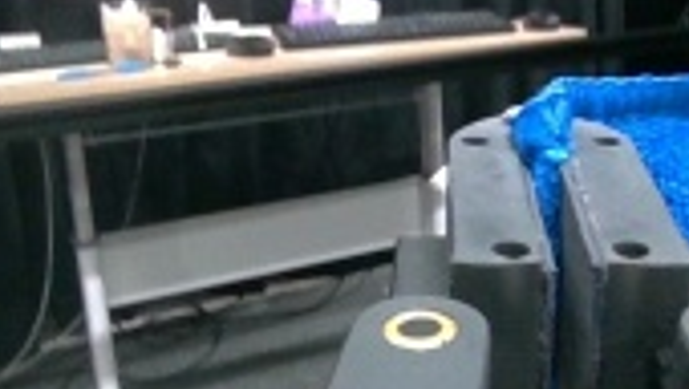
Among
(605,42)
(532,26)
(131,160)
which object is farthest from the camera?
(131,160)

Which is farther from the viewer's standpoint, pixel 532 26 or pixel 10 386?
pixel 10 386

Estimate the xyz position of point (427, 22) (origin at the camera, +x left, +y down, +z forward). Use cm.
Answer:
(-15.9, -32.6, 164.0)

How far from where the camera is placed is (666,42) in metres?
1.464

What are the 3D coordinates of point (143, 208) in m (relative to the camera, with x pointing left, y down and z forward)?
(0.461, 0.030, 2.134)

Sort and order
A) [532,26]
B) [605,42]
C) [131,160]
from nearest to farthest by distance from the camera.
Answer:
[605,42]
[532,26]
[131,160]

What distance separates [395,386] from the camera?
0.066 metres

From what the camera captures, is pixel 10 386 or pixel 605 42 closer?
pixel 605 42

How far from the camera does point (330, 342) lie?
2.083 meters

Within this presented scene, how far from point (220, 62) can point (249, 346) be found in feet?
2.894

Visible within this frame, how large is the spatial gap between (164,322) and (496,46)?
4.036 ft

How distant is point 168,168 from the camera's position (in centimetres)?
214.1

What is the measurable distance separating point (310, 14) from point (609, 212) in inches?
63.66

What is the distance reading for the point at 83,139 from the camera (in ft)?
5.432

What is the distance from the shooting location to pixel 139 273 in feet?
5.865

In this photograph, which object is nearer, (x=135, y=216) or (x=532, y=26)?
(x=532, y=26)

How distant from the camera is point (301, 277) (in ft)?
7.834

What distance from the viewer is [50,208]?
79.34 inches

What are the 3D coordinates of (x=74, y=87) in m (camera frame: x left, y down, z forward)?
(0.375, -0.154, 1.285)

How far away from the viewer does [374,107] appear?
2.294 metres

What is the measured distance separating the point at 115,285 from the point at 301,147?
65.4 cm

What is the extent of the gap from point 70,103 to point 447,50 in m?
0.578

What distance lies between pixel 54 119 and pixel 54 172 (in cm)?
93.3
